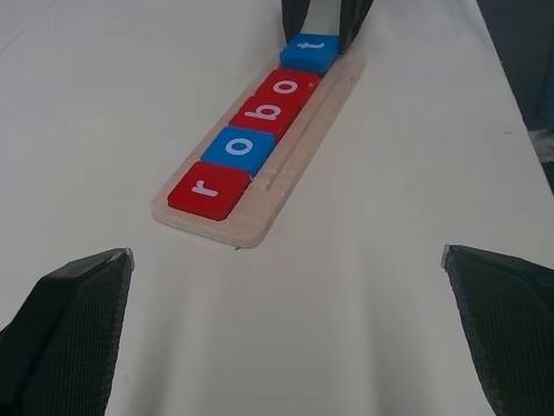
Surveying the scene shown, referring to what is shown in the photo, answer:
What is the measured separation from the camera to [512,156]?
230 millimetres

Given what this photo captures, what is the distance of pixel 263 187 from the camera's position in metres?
0.225

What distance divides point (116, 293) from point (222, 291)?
0.099 m

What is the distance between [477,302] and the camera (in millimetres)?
92

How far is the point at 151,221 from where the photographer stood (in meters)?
0.218

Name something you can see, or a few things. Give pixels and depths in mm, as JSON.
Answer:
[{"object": "wooden tray", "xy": [288, 160], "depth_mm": 235}]

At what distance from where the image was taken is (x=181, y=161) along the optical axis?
0.246 metres

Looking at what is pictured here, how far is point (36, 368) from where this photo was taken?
59 mm

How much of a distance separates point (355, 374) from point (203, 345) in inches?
2.23

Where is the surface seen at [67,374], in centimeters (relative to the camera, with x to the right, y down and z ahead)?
(-3.2, 2.5, 6.7)

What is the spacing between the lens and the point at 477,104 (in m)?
0.260

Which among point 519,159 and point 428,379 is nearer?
point 428,379

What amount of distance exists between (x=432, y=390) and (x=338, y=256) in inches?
2.49

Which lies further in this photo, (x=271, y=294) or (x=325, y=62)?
(x=325, y=62)

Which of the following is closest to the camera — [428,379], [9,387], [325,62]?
[9,387]

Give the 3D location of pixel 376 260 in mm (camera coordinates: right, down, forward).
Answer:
(41, 22, 193)

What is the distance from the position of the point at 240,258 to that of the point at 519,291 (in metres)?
0.134

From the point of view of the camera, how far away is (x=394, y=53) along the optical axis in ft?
0.990
